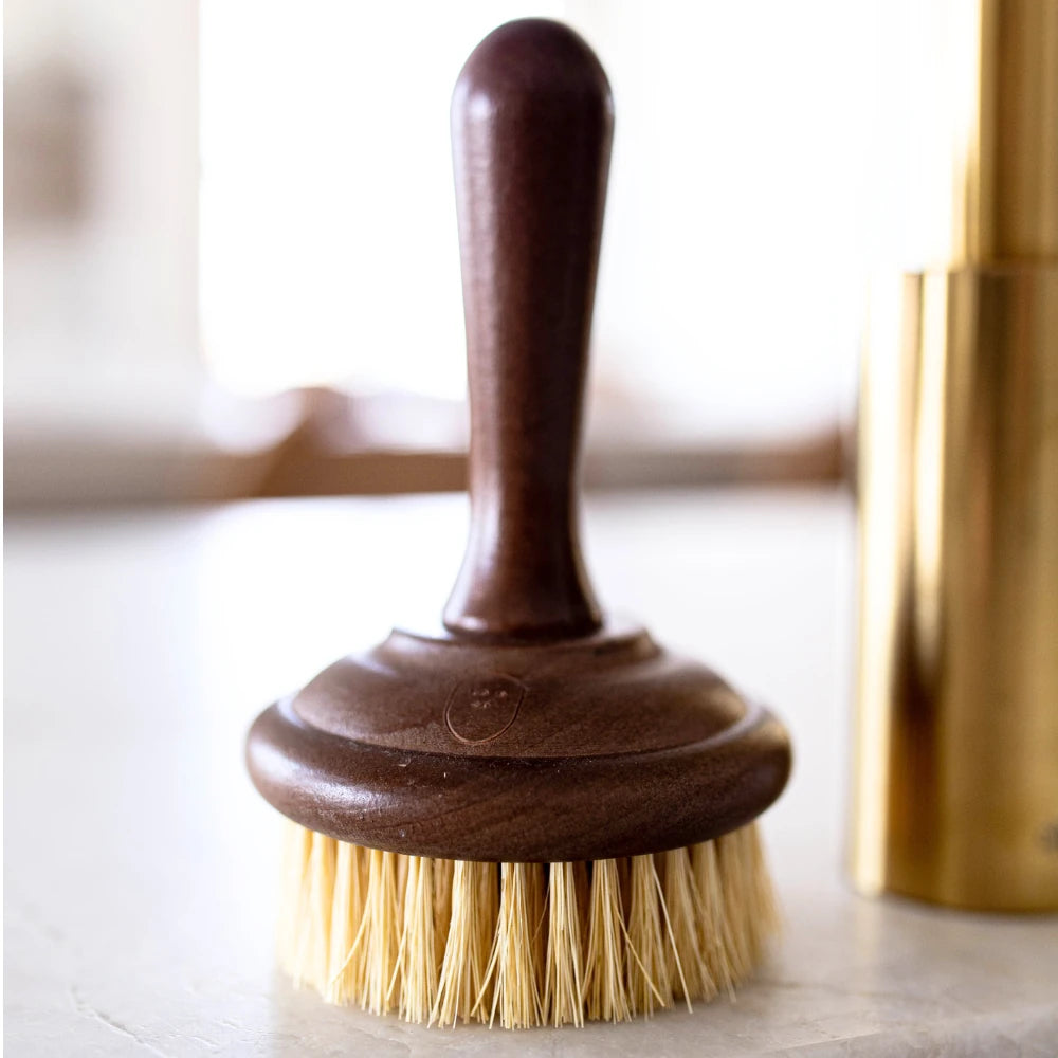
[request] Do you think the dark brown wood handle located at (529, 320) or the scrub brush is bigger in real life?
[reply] the scrub brush
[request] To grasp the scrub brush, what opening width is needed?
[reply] 68 mm
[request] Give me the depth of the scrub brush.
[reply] 264 mm
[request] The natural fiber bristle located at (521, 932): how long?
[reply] 66 mm
